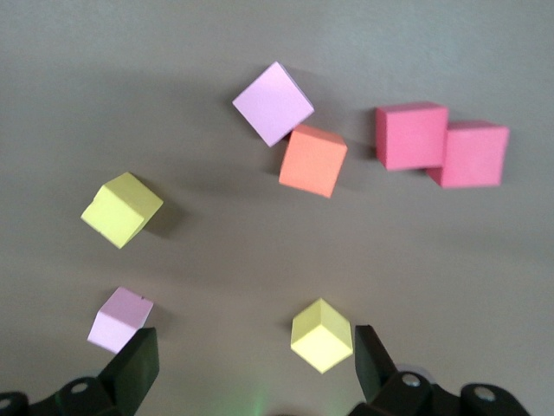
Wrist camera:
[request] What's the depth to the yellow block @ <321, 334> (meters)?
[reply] Approx. 0.450 m
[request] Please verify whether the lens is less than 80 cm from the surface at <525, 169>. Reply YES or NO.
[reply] YES
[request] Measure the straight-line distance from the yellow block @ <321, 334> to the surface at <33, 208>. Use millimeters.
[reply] Approx. 452 mm
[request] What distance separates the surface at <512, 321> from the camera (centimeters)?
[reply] Approx. 47.7 cm
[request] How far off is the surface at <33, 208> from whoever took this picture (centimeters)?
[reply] Approx. 48.7 cm
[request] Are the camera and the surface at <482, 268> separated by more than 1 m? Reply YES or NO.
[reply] NO
